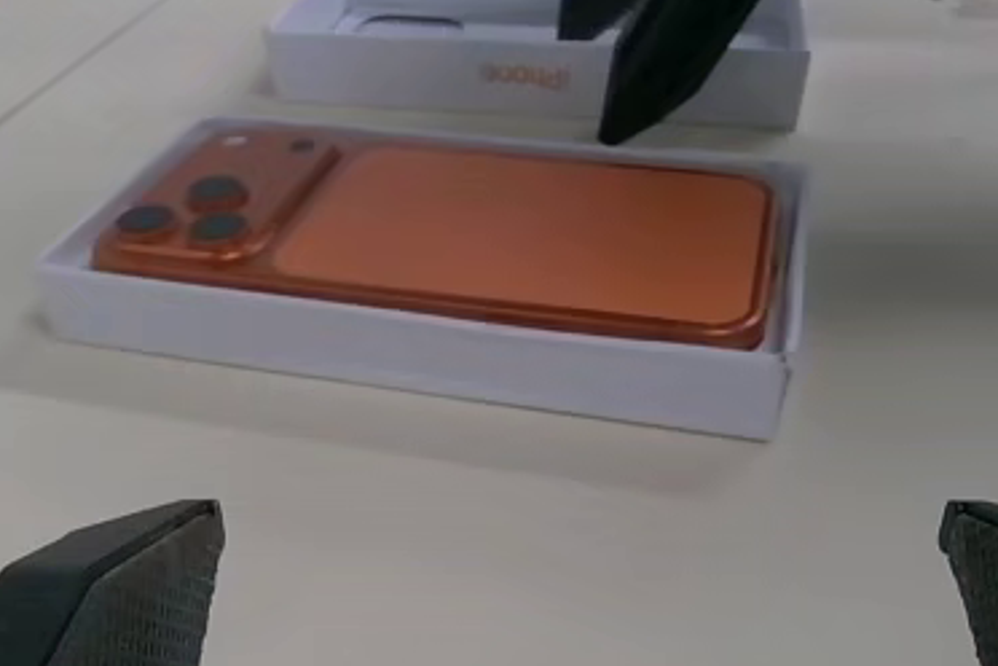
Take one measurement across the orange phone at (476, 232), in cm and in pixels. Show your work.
True size: about 15.3 cm
Edges: (138, 195), (773, 266)
Size in the image = sqrt((773 - 138)^2 + (266 - 195)^2) = 639 px
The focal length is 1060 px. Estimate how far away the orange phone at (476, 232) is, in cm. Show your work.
Depth = focal length * true size / size in the image = 1060 * 15.3 / 639 = 25.4 cm
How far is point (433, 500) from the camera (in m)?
0.214
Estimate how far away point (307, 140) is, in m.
0.280
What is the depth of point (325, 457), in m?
0.224
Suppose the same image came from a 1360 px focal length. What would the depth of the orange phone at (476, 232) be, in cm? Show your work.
Depth = focal length * true size / size in the image = 1360 * 15.3 / 639 = 32.6 cm
